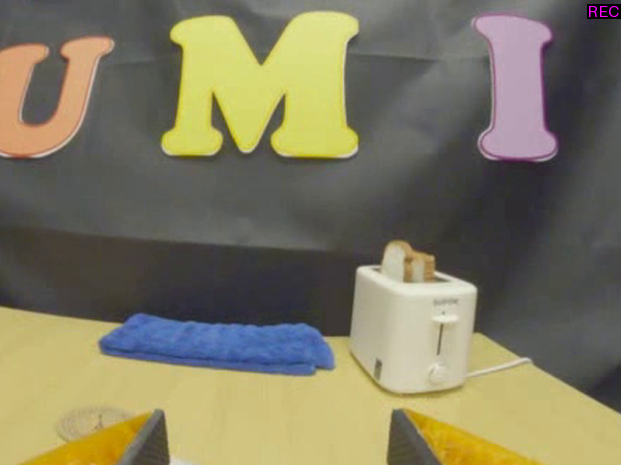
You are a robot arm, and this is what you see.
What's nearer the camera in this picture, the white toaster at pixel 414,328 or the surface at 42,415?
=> The surface at 42,415
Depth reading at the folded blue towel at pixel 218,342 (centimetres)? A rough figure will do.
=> 71 cm
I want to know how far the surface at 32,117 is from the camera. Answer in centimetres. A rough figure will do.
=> 81 cm
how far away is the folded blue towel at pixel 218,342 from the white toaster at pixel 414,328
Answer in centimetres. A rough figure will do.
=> 34 cm
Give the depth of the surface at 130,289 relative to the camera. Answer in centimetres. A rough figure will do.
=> 81 cm
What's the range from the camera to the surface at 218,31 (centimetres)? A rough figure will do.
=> 79 cm
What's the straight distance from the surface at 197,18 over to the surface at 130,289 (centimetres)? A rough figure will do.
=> 64 cm
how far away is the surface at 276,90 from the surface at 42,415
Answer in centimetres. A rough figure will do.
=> 71 cm
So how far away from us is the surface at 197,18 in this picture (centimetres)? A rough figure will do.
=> 80 cm
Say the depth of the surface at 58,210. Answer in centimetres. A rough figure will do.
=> 80 cm
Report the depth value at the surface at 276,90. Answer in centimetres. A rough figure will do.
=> 79 cm
